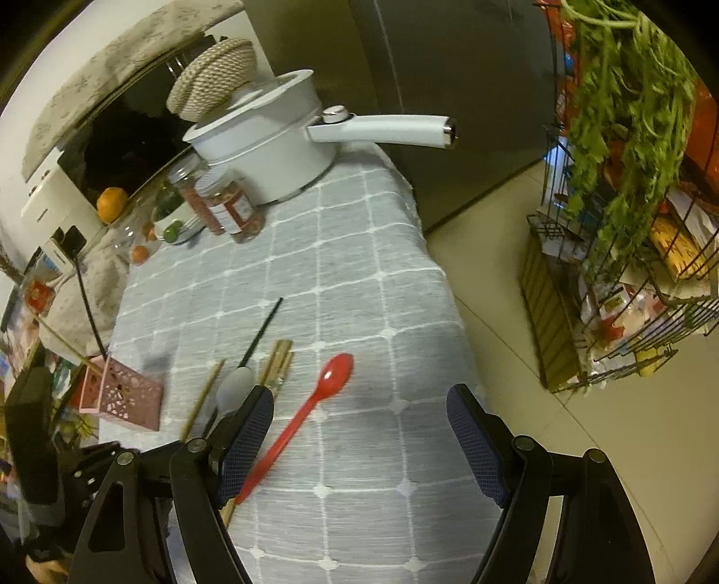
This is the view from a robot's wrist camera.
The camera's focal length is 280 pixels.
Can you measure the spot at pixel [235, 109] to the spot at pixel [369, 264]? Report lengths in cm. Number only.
32.1
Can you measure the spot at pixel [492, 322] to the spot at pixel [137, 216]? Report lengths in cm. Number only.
81.3
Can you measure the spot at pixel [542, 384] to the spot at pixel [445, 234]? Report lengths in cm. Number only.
45.2
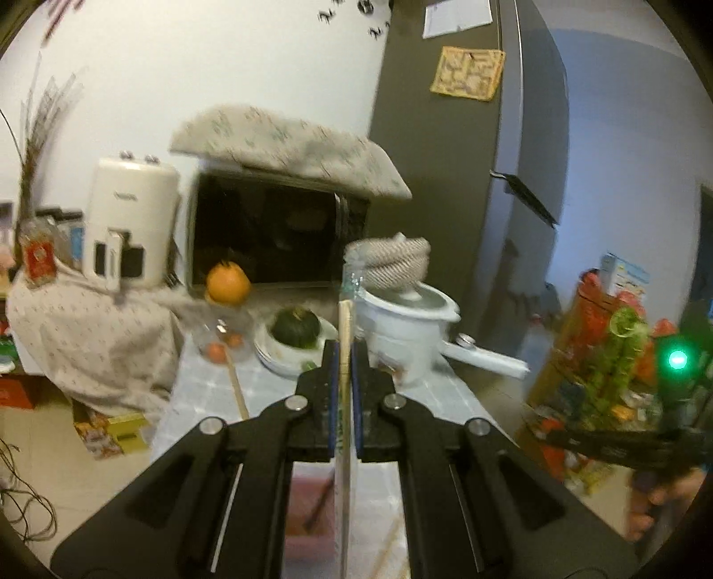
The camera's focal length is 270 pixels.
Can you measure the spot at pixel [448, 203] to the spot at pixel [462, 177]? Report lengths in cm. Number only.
8.5
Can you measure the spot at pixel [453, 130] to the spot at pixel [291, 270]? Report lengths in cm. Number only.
61.3
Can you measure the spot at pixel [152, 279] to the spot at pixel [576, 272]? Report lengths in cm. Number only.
320.3
